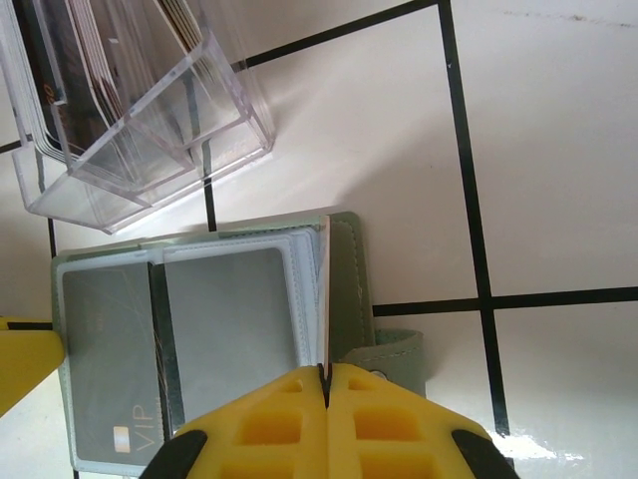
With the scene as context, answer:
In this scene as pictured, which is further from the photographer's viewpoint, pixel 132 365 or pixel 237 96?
pixel 132 365

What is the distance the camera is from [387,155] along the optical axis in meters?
0.14

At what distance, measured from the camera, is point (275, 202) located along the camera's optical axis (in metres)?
0.15

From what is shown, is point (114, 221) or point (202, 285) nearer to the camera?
point (202, 285)

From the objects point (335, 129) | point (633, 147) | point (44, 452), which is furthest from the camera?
point (44, 452)

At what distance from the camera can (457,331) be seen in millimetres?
127

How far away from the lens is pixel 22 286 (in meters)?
0.21

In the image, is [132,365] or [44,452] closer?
[132,365]

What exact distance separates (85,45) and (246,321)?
10.7cm

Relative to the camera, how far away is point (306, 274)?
139mm

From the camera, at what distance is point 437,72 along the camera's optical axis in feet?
0.42

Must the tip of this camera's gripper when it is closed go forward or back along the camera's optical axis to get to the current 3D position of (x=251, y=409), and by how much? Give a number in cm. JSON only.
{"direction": "back", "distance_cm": 2.2}

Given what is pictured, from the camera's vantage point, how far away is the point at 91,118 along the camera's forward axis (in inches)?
5.03

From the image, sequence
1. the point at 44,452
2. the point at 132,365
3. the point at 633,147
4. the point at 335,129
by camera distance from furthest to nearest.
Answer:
the point at 44,452, the point at 132,365, the point at 335,129, the point at 633,147

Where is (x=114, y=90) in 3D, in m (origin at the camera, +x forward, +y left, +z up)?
(0.127, 0.067, 0.050)

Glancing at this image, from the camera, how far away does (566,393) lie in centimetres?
11.6

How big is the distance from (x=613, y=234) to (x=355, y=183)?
7.9cm

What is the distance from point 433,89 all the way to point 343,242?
0.193 ft

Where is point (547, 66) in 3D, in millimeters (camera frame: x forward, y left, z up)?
(116, -68, 53)

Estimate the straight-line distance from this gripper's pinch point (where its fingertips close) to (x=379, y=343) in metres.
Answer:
0.05

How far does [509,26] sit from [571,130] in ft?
0.12

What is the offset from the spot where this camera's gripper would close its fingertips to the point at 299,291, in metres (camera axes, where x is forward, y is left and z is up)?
(0.047, 0.009, 0.017)

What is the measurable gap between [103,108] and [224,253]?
0.208ft

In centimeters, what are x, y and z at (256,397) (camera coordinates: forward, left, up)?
(7.5, 1.2, -2.9)

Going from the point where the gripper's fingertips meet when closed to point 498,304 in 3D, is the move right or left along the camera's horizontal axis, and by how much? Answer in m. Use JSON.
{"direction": "right", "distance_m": 0.054}

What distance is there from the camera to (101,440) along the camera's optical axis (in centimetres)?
17.5

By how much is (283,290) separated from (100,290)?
3.61 inches
